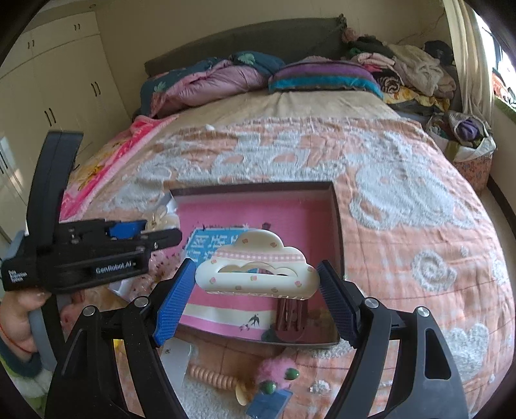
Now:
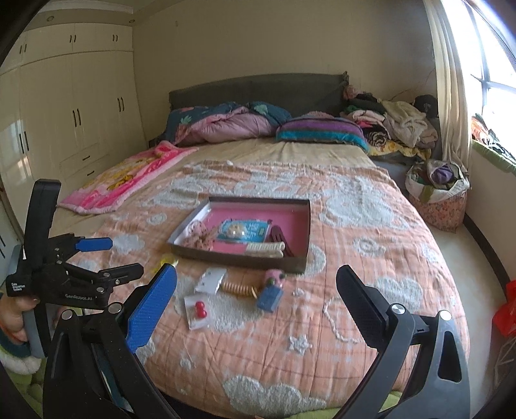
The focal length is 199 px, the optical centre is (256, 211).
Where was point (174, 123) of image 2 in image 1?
[148, 94]
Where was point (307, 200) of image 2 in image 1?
[327, 182]
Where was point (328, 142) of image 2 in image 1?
[335, 89]
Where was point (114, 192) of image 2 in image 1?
[81, 194]
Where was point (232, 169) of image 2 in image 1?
[212, 136]
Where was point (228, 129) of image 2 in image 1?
[210, 87]
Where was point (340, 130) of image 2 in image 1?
[347, 73]
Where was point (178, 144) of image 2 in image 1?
[157, 116]
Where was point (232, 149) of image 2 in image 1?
[217, 109]
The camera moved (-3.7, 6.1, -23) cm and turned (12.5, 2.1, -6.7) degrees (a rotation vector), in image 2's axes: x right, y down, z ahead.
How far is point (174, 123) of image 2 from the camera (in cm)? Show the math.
Match in image 1: (148, 94)
Lens distortion: too large to triangulate
Depth by eye ≈ 140.3 cm
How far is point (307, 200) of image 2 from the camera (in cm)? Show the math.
Match in image 1: (327, 182)
Lens distortion: small
Without the rotation = (327, 182) rotated by (-12.5, -2.1, 6.7) degrees = (319, 234)
Shift in y = 234 − 200 = 34 px
Pixels from centre = 234 − 211 = 23 px
Depth = (focal length × move down − pixels from centre × move ahead) ÷ shift = (199 × 6.1 − 23 × (-23)) ÷ 34 = (1213.9 − (-529)) ÷ 34 = 1742.9 ÷ 34 = 51.3 cm
